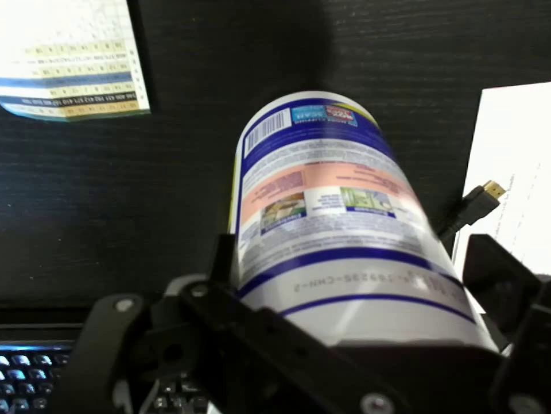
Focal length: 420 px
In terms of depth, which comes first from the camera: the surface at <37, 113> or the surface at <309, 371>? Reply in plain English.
The surface at <309, 371> is the nearer one.
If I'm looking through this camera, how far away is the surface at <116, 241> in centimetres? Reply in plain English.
Close to 34.1 cm.
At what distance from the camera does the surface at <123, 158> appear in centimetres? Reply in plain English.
It's roughly 30.0 cm from the lens.
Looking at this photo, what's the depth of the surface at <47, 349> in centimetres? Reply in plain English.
The depth is 36.6 cm.
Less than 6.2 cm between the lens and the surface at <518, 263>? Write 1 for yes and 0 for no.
0
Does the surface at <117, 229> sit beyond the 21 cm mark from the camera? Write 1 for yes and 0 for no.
1
